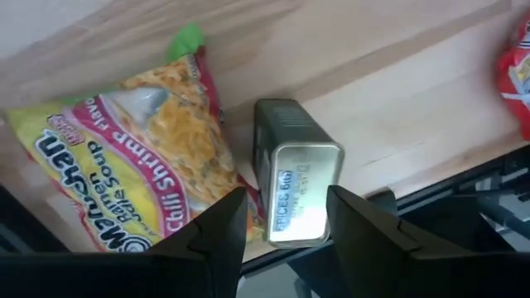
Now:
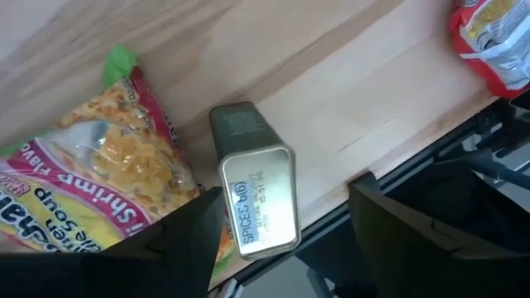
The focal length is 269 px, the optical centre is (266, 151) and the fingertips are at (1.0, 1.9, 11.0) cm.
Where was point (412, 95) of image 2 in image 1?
[447, 124]
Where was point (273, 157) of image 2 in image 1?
[323, 153]
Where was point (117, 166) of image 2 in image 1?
[168, 135]
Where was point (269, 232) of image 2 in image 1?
[300, 224]
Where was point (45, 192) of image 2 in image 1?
[97, 146]
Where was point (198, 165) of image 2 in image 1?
[233, 150]
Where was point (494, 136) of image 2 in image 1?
[519, 180]
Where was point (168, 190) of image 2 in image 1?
[209, 168]
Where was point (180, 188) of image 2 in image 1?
[220, 168]
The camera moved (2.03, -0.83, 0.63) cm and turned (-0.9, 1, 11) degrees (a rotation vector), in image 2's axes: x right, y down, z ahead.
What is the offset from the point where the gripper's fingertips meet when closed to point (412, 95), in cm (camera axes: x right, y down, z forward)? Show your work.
In image 1: (447, 124)
Lens distortion: small
Corrected for the turn = (447, 124) rotated by (0.9, -1, -11) degrees = (432, 87)
Shift in x = 432 - 412 = 20 px
Pixels from centre = 432 - 266 = 166 px
Depth = (focal length * move right - pixels from centre * move ahead) / shift = (269 * 2.03 - 166 * 0.63) / 20 = (546.07 - 104.58) / 20 = 441.49 / 20 = 22.1 cm
Right of the camera = (x - centre x) * depth / focal length = (412 - 266) * 22.1 / 269 = 12.0 cm
Down from the camera = (y - centre y) * depth / focal length = (95 - 151) * 22.1 / 269 = -4.6 cm
Offset = (right, down, depth) - fingertips = (12.0, -4.6, 22.1) - (1.0, 1.9, 11.0) = (11.0, -6.5, 11.1) cm
Would the fingertips close on that exact spot? no
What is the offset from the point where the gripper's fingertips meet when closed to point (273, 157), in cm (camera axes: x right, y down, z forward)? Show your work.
In image 1: (323, 153)
Lens distortion: small
Corrected for the turn = (323, 153) rotated by (0.9, -1, -11) degrees = (317, 138)
Shift in x = 317 - 273 = 44 px
Pixels from centre = 317 - 266 = 51 px
Depth = (focal length * move right - pixels from centre * move ahead) / shift = (269 * 2.03 - 51 * 0.63) / 44 = (546.07 - 32.13) / 44 = 513.94 / 44 = 11.7 cm
Right of the camera = (x - centre x) * depth / focal length = (273 - 266) * 11.7 / 269 = 0.3 cm
Down from the camera = (y - centre y) * depth / focal length = (157 - 151) * 11.7 / 269 = 0.3 cm
Offset = (right, down, depth) - fingertips = (0.3, 0.3, 11.7) - (1.0, 1.9, 11.0) = (-0.7, -1.6, 0.7) cm
Would the fingertips close on that exact spot? maybe
